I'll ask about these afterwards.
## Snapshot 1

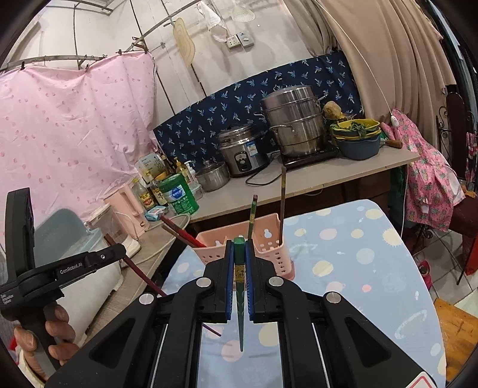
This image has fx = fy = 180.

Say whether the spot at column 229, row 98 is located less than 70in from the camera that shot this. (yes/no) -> Yes
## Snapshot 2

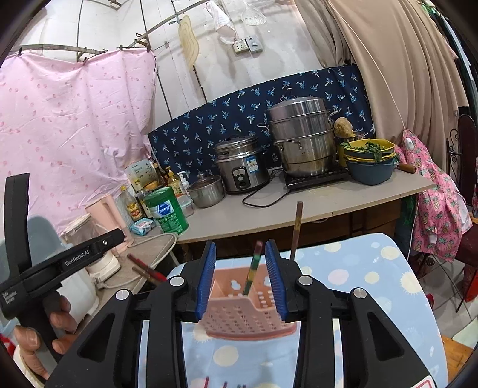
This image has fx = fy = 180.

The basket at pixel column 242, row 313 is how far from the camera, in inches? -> 9.5
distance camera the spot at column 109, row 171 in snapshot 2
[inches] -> 32.0
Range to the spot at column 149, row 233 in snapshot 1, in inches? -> 29.7
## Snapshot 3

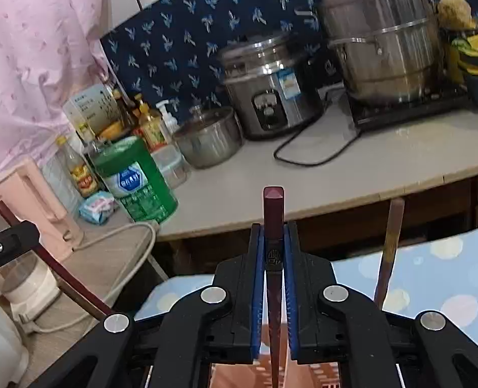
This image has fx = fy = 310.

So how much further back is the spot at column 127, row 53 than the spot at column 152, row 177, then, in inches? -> 16.3
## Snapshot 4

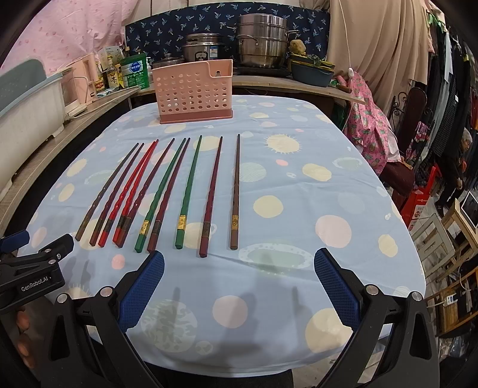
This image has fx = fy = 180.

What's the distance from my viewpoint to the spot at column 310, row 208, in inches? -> 8.5
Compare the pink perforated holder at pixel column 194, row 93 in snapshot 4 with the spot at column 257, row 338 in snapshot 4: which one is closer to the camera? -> spot at column 257, row 338 in snapshot 4
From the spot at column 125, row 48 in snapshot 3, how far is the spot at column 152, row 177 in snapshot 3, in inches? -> 27.5
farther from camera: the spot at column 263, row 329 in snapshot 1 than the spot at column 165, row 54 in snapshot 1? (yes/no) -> No
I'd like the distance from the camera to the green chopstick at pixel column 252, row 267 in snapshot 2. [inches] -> 7.9
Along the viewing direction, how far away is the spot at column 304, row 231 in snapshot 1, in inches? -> 19.6
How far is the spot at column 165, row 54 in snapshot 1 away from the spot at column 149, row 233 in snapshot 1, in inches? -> 51.4
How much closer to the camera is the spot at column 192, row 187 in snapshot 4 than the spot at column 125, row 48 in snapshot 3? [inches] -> 32.0
